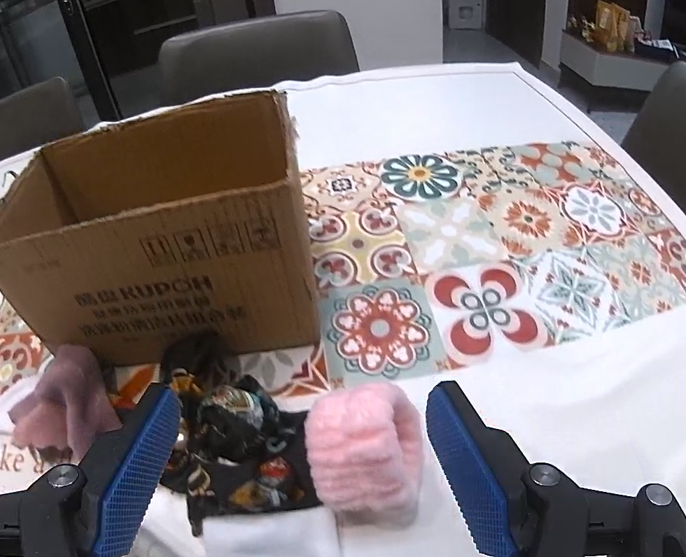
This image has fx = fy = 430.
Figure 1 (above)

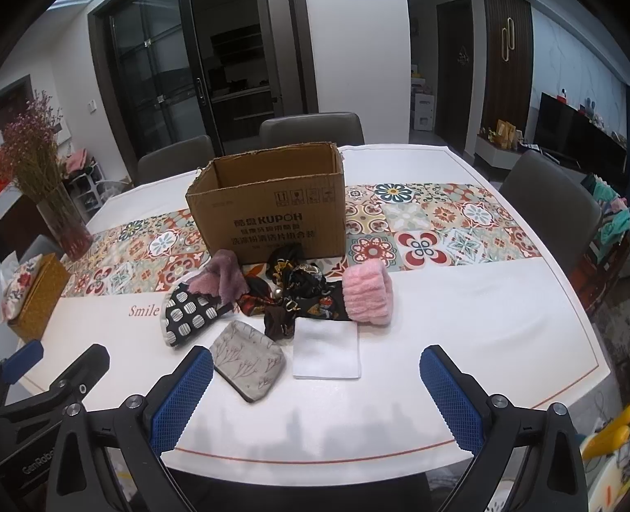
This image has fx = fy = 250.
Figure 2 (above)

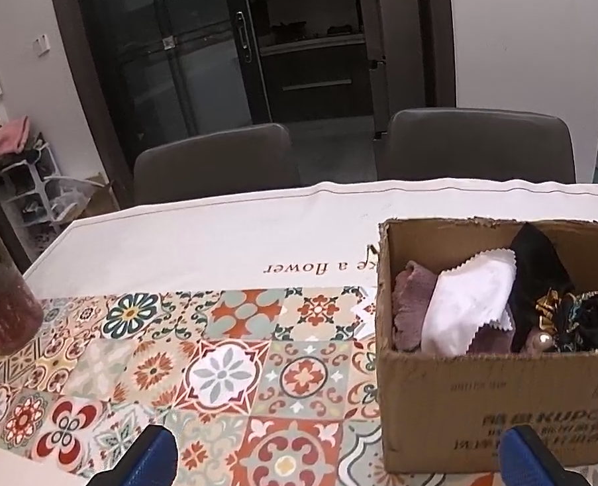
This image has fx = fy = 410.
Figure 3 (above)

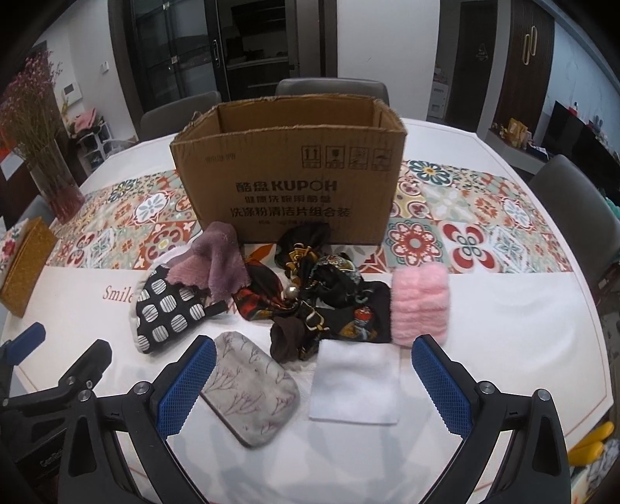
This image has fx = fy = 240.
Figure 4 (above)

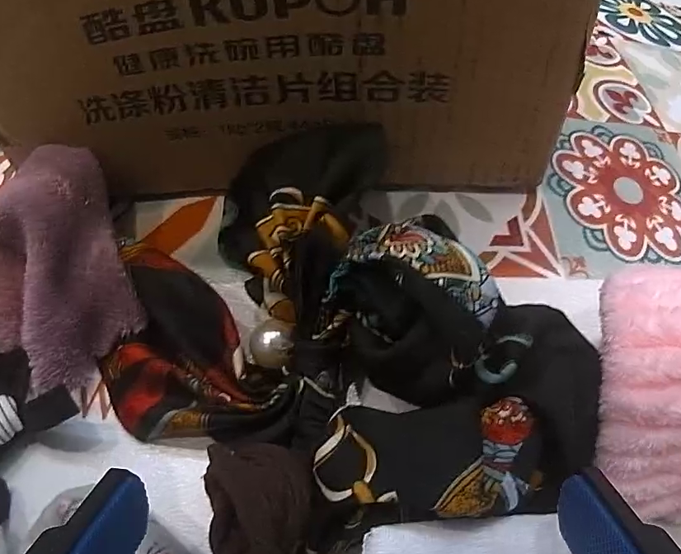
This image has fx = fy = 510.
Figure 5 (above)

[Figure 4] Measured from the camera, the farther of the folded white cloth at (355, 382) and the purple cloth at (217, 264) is the purple cloth.
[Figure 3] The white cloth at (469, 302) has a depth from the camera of 28.4 centimetres.
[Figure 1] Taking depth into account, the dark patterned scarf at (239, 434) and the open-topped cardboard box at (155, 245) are 12.6 centimetres apart.
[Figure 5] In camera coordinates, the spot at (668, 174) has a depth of 21.8 centimetres.
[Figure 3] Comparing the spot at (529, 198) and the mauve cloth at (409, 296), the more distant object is the spot at (529, 198).
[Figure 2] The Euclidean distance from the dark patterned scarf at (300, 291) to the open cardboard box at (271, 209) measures 12.4 centimetres.
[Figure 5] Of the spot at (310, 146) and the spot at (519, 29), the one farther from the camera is the spot at (310, 146).
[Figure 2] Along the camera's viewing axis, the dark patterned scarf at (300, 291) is 34.5 centimetres out.
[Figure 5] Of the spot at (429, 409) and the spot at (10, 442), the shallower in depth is the spot at (429, 409).
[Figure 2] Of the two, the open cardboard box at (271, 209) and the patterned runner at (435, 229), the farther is the patterned runner.
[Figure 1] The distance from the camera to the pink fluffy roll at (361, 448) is 21.8 centimetres.
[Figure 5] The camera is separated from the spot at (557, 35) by 14.1 centimetres.
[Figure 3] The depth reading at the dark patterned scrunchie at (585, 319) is 27.1 centimetres.
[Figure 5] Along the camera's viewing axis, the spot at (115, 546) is 8.8 centimetres out.
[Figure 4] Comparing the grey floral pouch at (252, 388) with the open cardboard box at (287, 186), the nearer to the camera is the grey floral pouch.
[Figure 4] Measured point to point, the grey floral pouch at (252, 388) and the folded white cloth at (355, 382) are 9.3 centimetres apart.
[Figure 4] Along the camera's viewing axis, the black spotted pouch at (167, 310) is 21.7 centimetres out.
